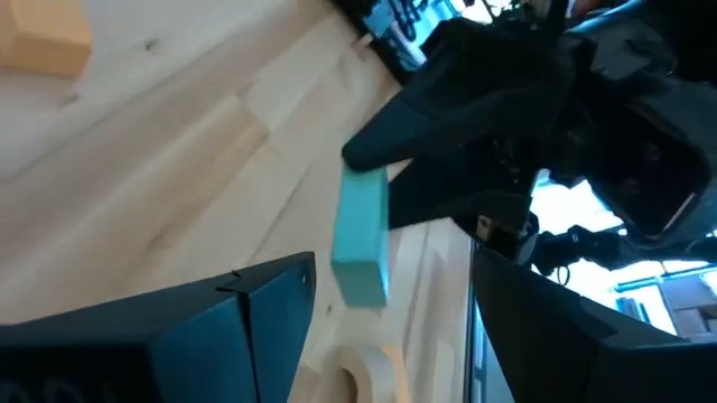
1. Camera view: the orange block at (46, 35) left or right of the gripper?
Left.
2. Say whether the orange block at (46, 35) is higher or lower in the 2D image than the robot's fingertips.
Higher.
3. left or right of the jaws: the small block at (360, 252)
Left.
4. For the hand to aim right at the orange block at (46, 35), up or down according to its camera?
Up.
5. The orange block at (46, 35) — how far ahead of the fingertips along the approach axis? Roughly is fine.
~4 in.
